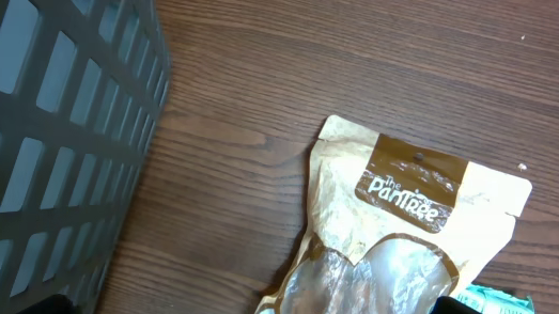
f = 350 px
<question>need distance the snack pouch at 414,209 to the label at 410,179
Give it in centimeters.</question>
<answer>2.3</answer>
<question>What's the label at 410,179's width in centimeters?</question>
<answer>6.9</answer>
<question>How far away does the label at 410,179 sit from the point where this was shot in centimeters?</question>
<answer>26.2</answer>
